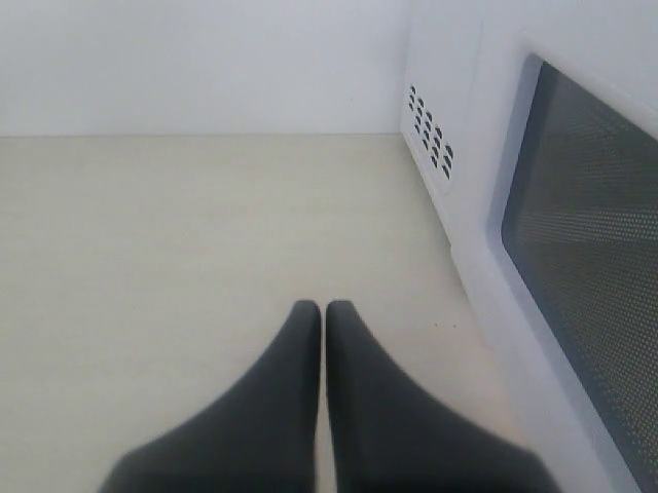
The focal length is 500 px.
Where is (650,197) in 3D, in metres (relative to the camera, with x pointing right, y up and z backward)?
(0.128, 0.010, -0.202)

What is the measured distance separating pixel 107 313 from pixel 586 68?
14.40 inches

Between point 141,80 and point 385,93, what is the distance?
0.312 metres

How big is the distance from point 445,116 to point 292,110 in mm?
269

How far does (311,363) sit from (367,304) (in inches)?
12.99

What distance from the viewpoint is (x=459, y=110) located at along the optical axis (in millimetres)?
423

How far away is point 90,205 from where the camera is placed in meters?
0.544

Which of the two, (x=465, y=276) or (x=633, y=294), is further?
(x=465, y=276)

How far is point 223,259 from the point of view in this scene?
463 millimetres

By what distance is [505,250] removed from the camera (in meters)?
0.349

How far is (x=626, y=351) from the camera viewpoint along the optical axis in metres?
0.218

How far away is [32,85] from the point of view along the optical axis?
646mm

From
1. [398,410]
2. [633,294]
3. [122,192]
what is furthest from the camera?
[122,192]

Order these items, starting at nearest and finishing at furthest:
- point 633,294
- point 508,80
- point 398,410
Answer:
point 398,410, point 633,294, point 508,80

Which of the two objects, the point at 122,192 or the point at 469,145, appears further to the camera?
the point at 122,192

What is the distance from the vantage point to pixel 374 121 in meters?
0.688

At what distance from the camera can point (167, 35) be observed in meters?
0.614

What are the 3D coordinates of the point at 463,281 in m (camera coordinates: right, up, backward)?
(0.114, -0.049, -0.425)

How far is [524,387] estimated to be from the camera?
0.309 m

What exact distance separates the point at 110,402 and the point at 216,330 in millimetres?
86

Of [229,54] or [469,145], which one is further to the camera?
[229,54]

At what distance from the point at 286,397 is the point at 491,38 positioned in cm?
33.5

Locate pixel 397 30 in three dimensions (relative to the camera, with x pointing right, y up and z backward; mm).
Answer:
(85, 235, -618)
